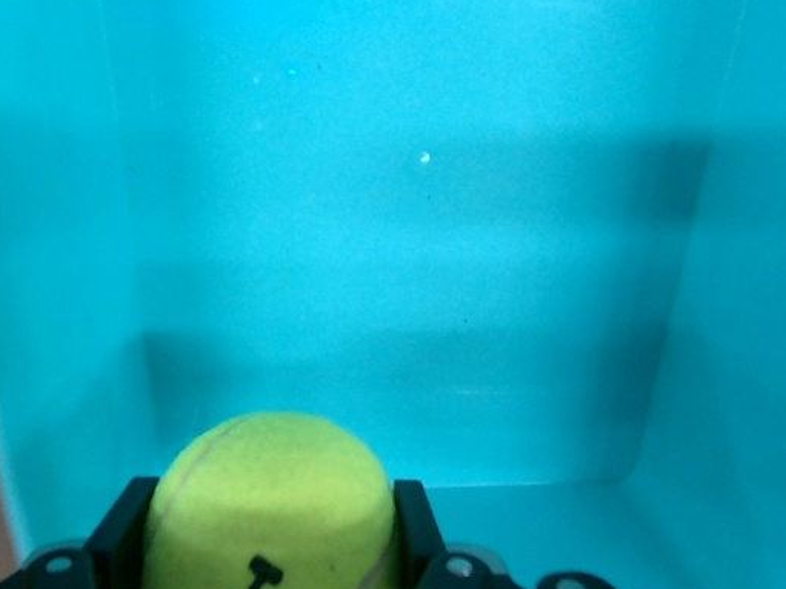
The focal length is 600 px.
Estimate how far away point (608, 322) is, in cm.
26.9
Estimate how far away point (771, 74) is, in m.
0.202
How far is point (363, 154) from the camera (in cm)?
23.6
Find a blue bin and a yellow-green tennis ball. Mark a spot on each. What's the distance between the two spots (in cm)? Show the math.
Blue bin: at (449, 188), depth: about 24.3 cm
Yellow-green tennis ball: at (273, 542), depth: about 12.5 cm
Offset across the image: about 11.4 cm
Depth offset = 24.3 - 12.5 = 11.8 cm
Distance = sqrt(offset across the image^2 + depth offset^2) = sqrt(11.4^2 + 11.8^2) = 16.4 cm
